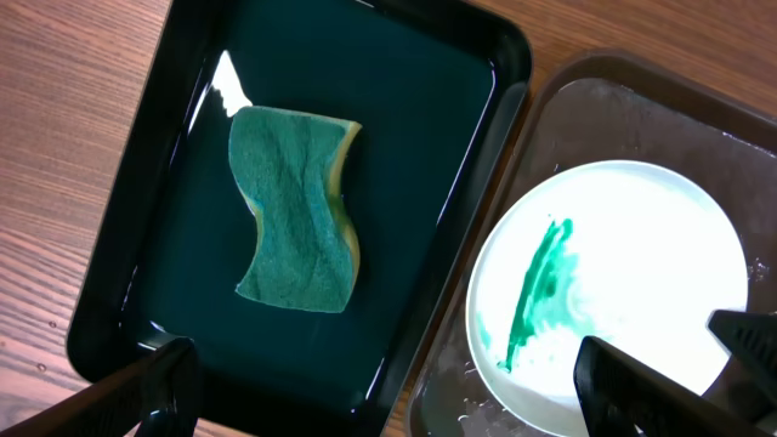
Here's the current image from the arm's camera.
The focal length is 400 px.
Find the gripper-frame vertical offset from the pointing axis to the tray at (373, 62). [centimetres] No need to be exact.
5 centimetres up
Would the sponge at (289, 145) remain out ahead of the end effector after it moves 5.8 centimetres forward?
yes
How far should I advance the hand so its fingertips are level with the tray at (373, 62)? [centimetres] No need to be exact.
~19 centimetres
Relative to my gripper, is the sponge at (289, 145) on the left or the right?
left
